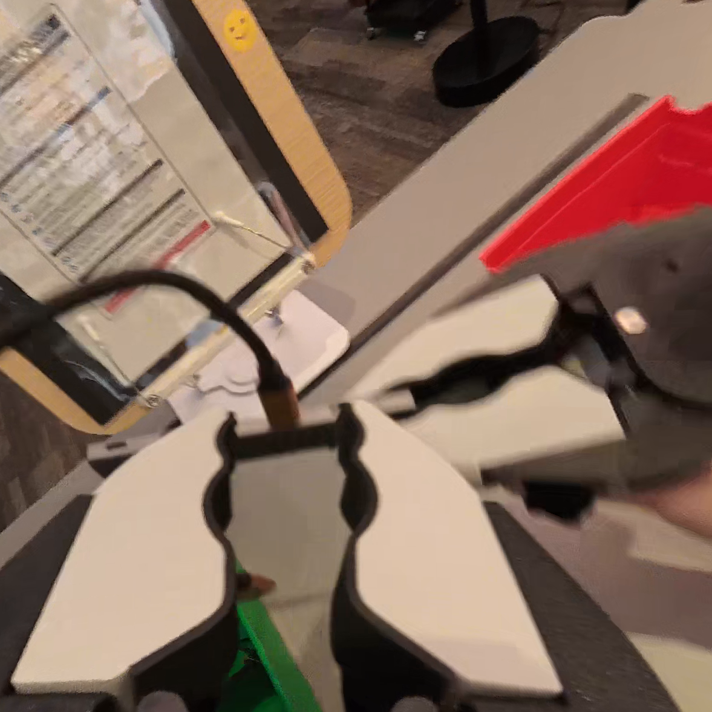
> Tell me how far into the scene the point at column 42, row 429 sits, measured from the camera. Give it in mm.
~1856 mm
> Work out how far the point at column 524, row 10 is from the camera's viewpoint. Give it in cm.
~231 cm
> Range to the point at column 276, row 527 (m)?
~0.47 m
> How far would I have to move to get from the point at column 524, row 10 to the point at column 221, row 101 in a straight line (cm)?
~231 cm
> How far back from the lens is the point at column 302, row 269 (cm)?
~47 cm
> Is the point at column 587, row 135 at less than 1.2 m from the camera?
yep
